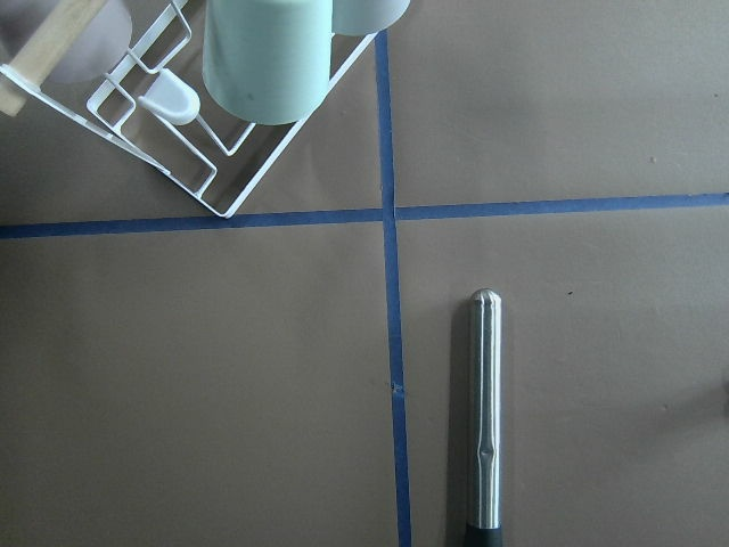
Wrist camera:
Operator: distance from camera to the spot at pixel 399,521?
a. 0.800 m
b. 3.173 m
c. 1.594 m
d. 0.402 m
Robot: d
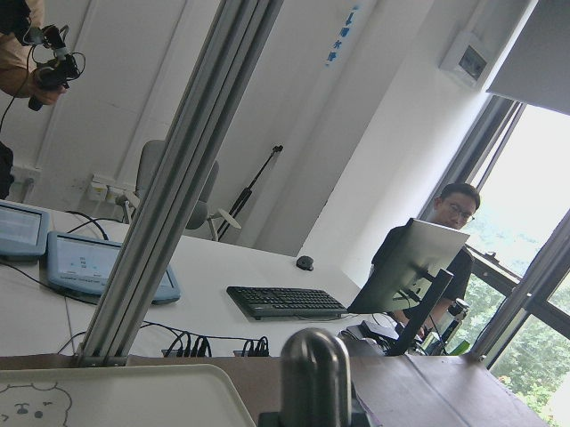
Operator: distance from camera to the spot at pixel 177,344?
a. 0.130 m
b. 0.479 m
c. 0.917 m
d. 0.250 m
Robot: c
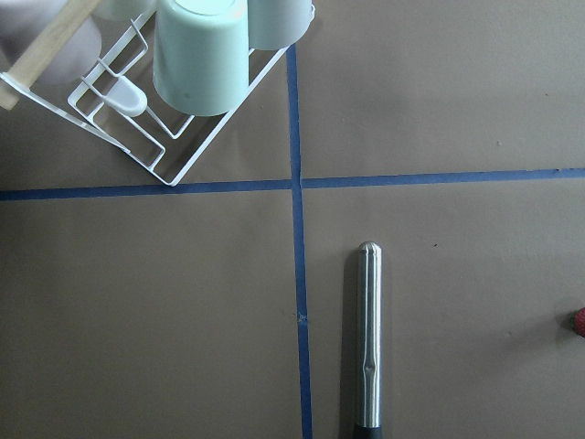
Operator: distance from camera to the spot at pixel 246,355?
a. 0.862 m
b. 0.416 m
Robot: b
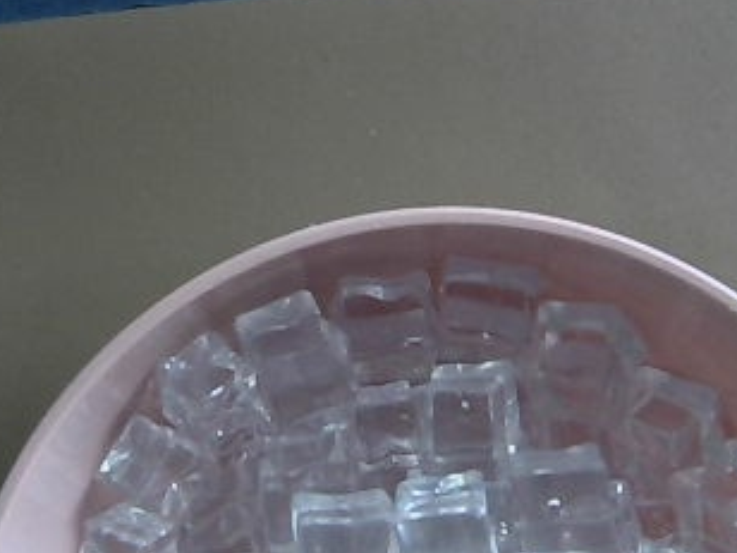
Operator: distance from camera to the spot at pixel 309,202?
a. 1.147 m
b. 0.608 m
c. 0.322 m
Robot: c
